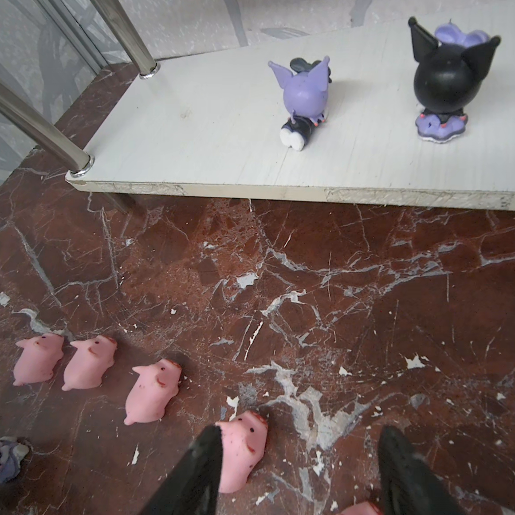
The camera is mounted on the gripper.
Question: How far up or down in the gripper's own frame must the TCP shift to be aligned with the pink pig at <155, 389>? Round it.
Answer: 9 cm down

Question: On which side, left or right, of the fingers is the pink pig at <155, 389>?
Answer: Left

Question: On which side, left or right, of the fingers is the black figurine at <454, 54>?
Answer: Right

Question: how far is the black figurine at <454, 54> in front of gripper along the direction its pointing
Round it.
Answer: 14 cm

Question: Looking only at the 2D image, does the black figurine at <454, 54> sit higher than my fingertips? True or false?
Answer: True

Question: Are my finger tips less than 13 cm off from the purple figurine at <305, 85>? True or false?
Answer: False

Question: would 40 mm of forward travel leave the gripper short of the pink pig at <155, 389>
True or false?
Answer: True

